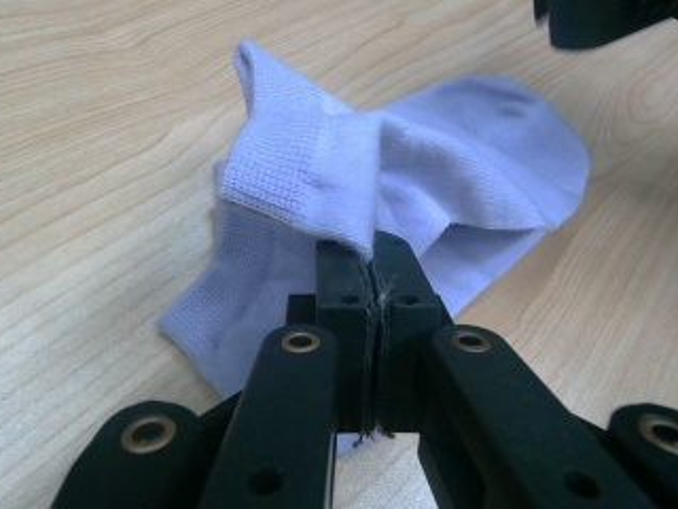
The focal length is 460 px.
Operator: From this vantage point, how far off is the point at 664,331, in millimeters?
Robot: 185 mm
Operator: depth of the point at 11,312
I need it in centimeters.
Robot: 12.4 cm
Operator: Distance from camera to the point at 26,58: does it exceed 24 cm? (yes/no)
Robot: no
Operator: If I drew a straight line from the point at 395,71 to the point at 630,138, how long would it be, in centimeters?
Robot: 13.4 cm
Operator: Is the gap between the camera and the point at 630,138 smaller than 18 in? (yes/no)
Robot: yes
